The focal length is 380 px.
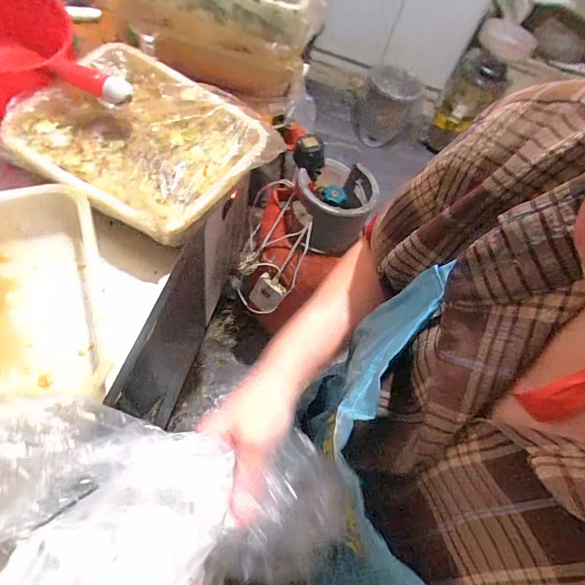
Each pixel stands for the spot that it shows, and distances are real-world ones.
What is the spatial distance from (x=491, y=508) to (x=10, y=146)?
25.10 inches

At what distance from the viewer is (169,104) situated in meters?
0.559

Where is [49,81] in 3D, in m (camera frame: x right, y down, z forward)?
(-0.340, -0.296, 0.542)

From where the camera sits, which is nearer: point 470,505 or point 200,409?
point 470,505

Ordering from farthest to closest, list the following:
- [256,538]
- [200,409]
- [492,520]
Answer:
1. [200,409]
2. [256,538]
3. [492,520]

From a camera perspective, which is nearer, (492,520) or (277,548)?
(492,520)

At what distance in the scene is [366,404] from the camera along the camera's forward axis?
0.245 m

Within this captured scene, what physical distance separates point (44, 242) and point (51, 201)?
5.7 cm

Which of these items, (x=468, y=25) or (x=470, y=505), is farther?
(x=468, y=25)

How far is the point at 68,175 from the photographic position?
19.93 inches

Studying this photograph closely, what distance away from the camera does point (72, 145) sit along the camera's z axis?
0.541 meters

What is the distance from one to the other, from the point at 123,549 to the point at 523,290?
241 mm

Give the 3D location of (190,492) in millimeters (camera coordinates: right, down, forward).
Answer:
(-56, 111, 217)

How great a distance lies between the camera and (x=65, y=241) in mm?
518

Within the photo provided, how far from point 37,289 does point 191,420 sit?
0.772m

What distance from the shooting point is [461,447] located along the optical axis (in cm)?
20.0

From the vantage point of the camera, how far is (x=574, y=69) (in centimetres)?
162.7

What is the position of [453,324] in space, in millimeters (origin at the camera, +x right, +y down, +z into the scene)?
(79, 16, 187)

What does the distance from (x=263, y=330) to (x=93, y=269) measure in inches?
33.94

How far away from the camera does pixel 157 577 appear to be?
0.674ft

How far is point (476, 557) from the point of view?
192mm

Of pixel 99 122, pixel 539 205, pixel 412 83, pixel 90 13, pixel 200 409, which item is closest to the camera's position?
pixel 539 205

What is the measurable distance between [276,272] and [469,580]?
0.779 m
